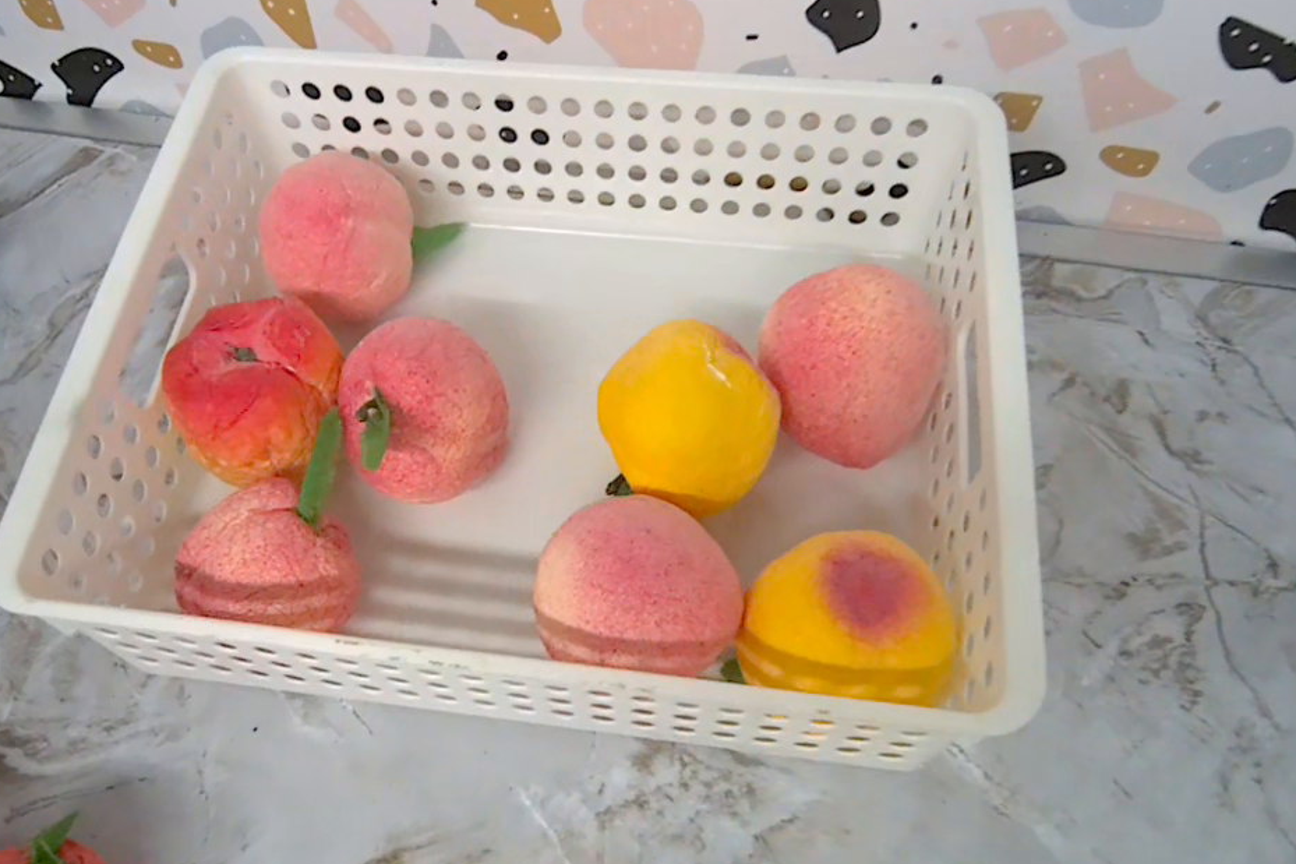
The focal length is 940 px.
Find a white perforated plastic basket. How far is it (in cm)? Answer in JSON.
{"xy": [649, 196], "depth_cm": 43.9}
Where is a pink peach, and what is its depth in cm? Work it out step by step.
Position in the image: (332, 207)
Opposite edges: (258, 236), (410, 236)
Span in pixels = 410 − 258 = 152 px
Actual span ≈ 6.3 cm
Distance from the camera = focal length × actual span ÷ span in pixels = 940 × 6.3 ÷ 152 = 39.0 cm
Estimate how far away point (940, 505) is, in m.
0.362
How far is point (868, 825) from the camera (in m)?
0.343
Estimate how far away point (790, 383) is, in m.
0.363
